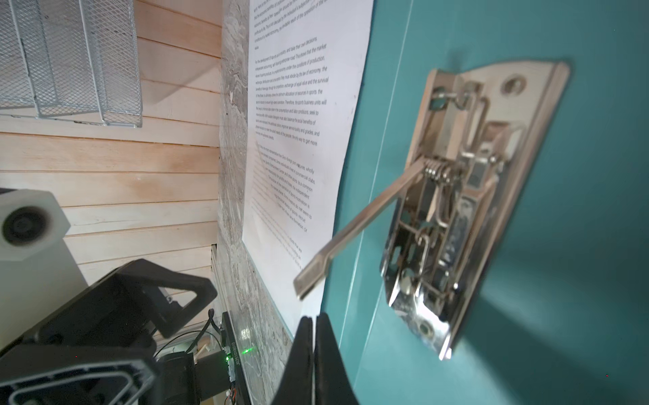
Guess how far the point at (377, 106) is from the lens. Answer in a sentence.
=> The estimated depth of the point at (377, 106) from the camera is 111 mm.
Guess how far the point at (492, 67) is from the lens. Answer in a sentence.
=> The estimated depth of the point at (492, 67) from the camera is 70 mm.
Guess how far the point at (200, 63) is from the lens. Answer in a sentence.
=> The estimated depth of the point at (200, 63) from the camera is 477 mm.
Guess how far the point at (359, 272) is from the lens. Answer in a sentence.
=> The estimated depth of the point at (359, 272) from the camera is 128 mm.
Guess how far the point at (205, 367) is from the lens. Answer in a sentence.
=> The estimated depth of the point at (205, 367) from the camera is 395 mm.
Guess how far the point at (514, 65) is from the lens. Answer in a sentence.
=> The estimated depth of the point at (514, 65) from the camera is 66 mm.
